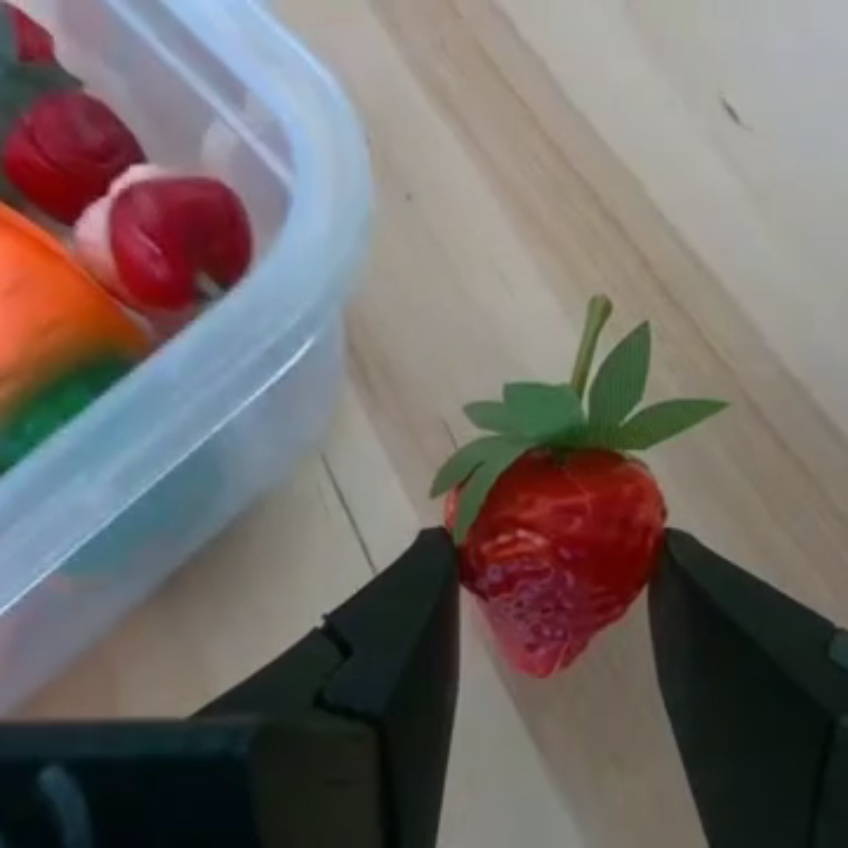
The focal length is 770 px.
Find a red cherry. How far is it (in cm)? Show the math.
Pixel: (69, 144)
Endpoints: (25, 195), (109, 112)
Apparent size = √((109 − 25)² + (195 − 112)²) = 118 px
Physical size ≈ 2.3 cm
Distance = focal length × physical size ÷ apparent size = 770 × 2.3 ÷ 118 = 15.0 cm
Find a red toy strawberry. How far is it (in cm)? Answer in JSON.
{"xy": [557, 514], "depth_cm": 9.9}
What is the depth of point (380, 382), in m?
0.152
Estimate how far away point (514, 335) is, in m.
0.153
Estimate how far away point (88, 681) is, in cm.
13.7
